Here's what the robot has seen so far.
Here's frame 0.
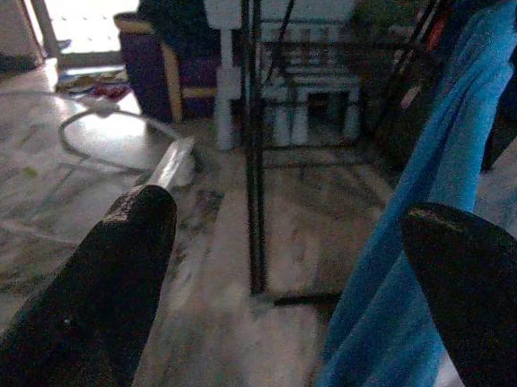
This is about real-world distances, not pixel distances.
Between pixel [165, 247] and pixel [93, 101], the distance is 50 inches.
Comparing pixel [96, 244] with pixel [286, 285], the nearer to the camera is pixel [96, 244].
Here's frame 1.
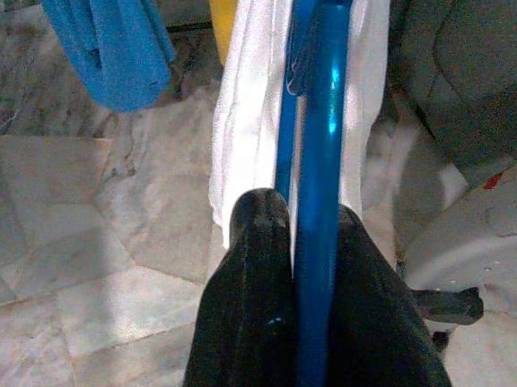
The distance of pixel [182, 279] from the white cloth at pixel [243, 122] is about 28 inches.
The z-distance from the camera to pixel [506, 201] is 12 inches.
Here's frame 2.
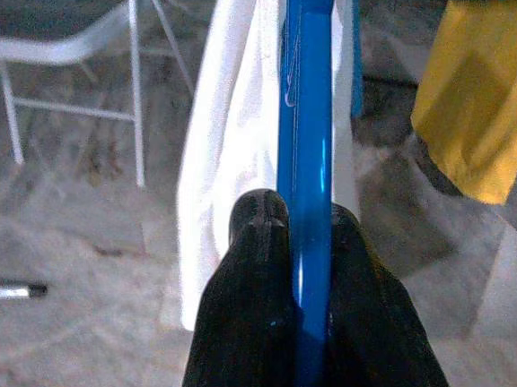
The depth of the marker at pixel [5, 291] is 31 inches.
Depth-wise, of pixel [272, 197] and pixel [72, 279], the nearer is pixel [272, 197].
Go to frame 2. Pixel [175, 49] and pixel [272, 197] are 43 inches apart.
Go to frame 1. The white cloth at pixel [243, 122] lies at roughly 6 inches from the camera.
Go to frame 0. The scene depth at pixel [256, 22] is 30 inches.
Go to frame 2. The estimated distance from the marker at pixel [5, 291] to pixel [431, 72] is 44 inches.
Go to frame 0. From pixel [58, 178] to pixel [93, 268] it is 56 inches.
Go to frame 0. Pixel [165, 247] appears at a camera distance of 4 inches.
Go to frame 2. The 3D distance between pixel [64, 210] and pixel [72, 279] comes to 8 inches.
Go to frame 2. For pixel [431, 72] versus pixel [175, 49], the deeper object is pixel [175, 49].
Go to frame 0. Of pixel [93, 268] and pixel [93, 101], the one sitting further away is pixel [93, 101].
